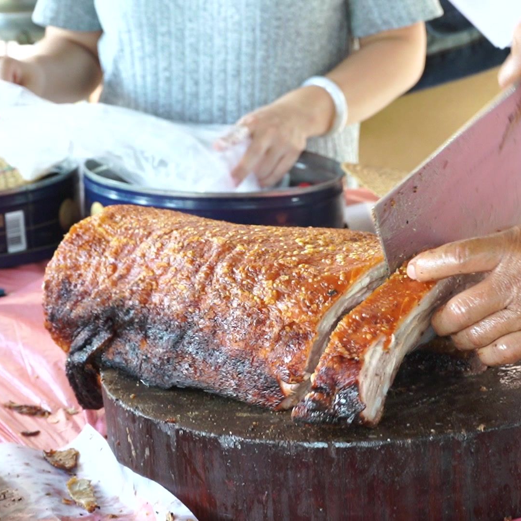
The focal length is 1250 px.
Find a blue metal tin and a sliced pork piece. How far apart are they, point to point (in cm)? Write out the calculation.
Blue metal tin: at (235, 205), depth ≈ 129.2 cm
Sliced pork piece: at (201, 301), depth ≈ 100.5 cm
Gap in the image plane ≈ 9.0 cm
Depth gap = 129.2 - 100.5 = 28.7 cm
Straight-line distance = sqrt(gap in the image plane^2 + depth gap^2) = sqrt(9.0^2 + 28.7^2) = 30.1 cm
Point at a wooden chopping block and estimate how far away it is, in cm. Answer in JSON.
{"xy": [411, 446], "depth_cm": 92.4}
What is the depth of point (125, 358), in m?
1.043
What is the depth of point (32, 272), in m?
1.413
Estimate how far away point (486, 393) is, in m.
0.991
